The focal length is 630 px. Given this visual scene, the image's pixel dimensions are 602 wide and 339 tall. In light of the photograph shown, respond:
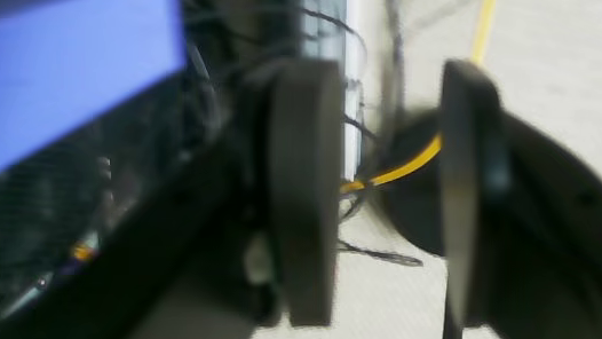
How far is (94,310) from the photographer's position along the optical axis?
6.8 cm

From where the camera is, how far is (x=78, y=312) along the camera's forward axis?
0.221ft

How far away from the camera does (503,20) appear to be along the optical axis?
0.36 metres

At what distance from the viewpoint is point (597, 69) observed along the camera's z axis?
0.36 meters

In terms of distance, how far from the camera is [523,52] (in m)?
0.36

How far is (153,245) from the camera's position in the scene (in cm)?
7.8
